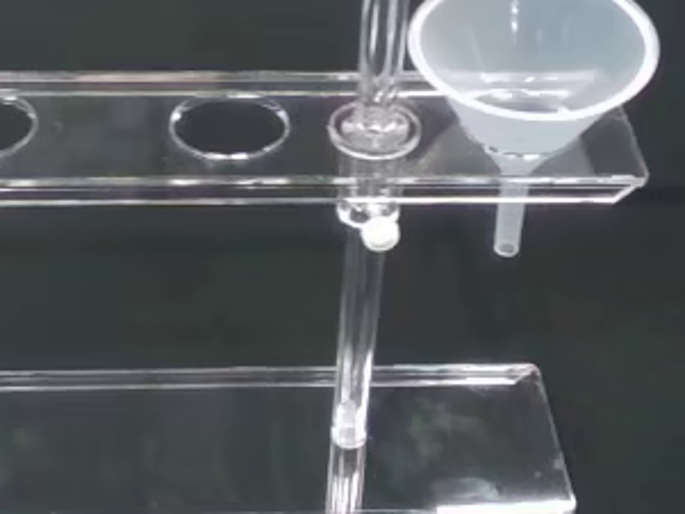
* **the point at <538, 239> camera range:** 31in
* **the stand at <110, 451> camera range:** 25in
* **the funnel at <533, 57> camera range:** 22in
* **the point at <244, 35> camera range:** 37in
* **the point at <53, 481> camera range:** 25in
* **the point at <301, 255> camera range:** 30in
